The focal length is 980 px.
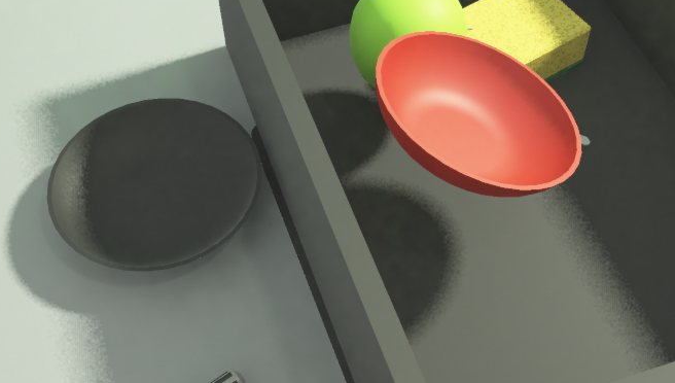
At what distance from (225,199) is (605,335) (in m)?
0.257

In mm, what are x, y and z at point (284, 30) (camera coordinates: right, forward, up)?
(-40, 737, 121)

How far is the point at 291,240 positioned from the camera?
0.640 meters

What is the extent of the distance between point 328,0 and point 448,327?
27.0cm

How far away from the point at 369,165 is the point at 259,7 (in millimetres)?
139

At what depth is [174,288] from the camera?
24.48 inches

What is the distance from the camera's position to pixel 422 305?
608 mm

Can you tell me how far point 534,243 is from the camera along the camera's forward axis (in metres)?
0.633

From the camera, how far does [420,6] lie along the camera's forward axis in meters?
0.613

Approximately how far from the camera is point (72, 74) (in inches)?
28.88

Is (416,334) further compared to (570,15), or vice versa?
(570,15)

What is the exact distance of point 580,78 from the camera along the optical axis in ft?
2.345

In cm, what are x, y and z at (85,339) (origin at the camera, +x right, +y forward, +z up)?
(-15.6, 60.2, -9.2)

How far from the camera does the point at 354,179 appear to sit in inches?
26.22

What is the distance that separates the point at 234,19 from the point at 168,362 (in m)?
0.230

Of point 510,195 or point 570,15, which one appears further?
point 570,15
